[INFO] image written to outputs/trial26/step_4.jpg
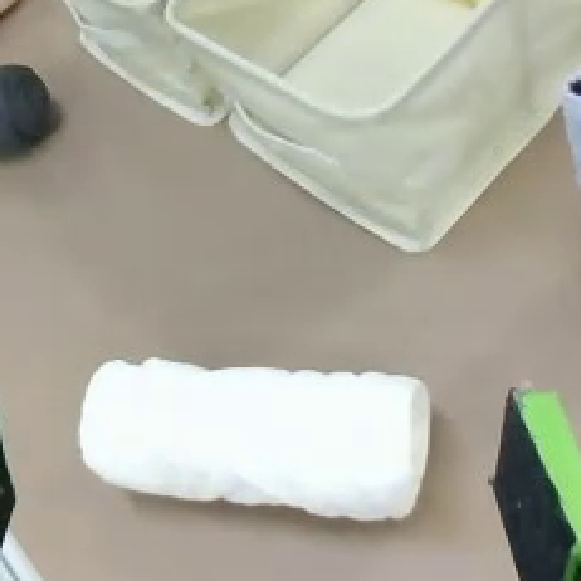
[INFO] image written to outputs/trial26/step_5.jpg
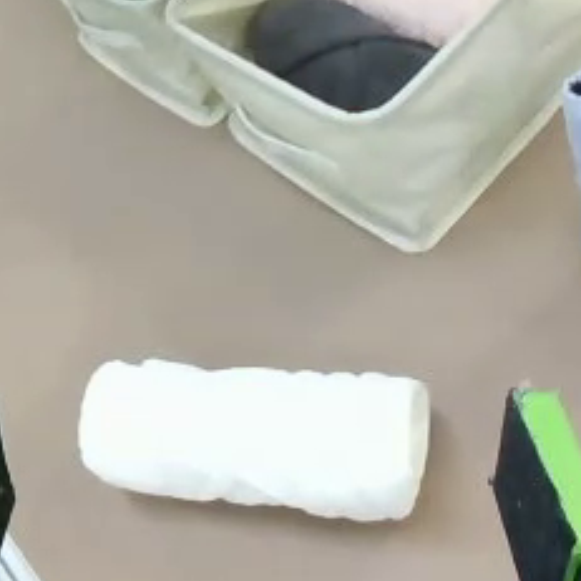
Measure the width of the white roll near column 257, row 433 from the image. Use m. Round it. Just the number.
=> 0.08
